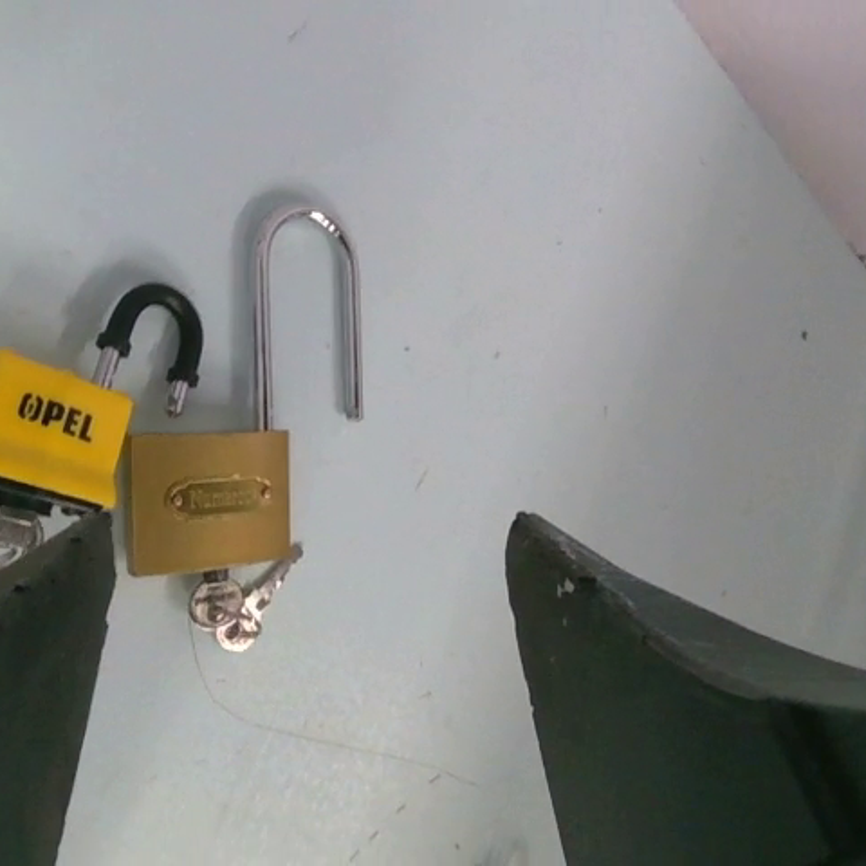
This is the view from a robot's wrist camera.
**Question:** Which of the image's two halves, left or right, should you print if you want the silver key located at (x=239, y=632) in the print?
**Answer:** Left

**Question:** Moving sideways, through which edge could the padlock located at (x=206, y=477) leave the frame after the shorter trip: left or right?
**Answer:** Left

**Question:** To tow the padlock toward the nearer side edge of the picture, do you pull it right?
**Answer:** No

